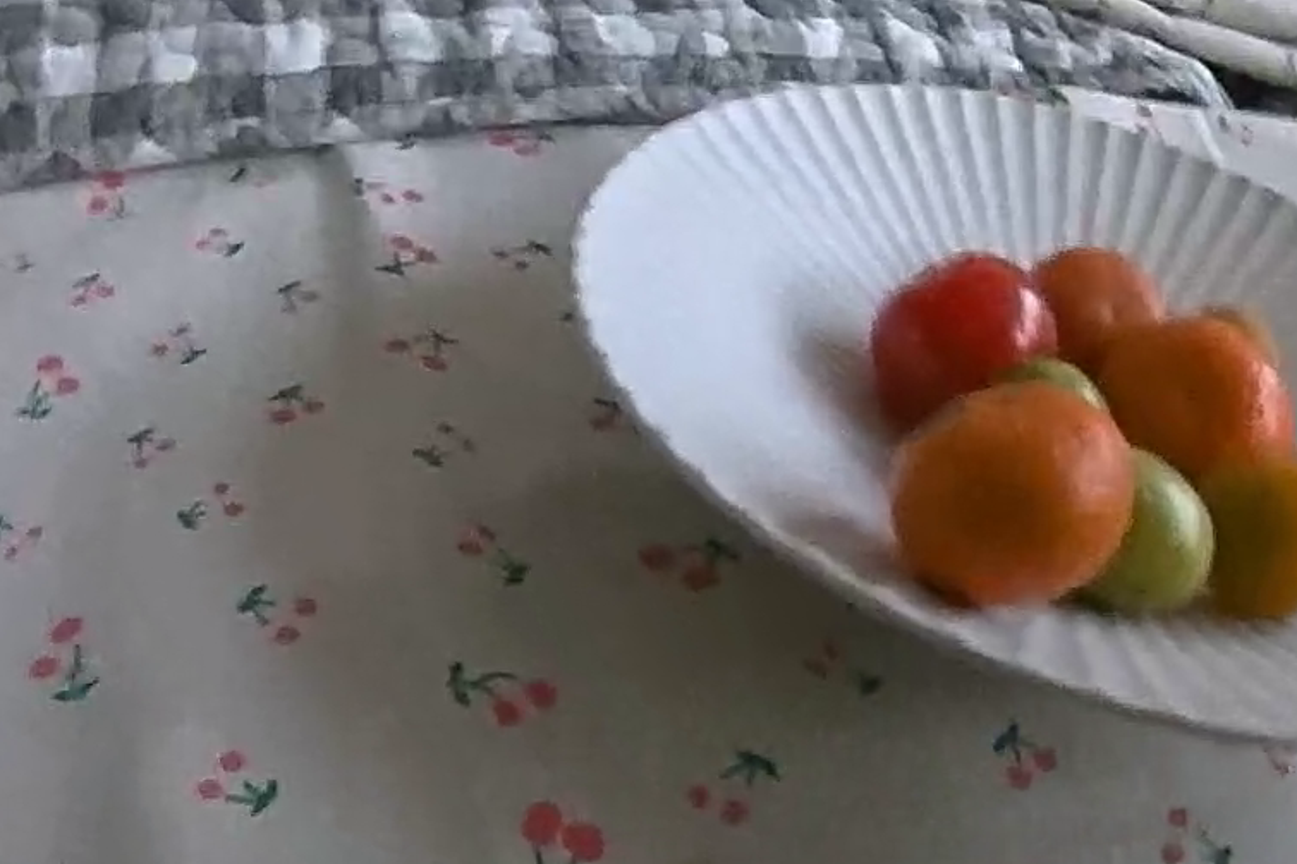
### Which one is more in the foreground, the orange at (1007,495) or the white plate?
Of the white plate and the orange at (1007,495), the one nearer the lens is the orange.

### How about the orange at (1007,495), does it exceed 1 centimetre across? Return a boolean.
True

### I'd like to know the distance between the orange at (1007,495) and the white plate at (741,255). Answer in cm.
distance from the orange at (1007,495) to the white plate at (741,255) is roughly 10.7 centimetres

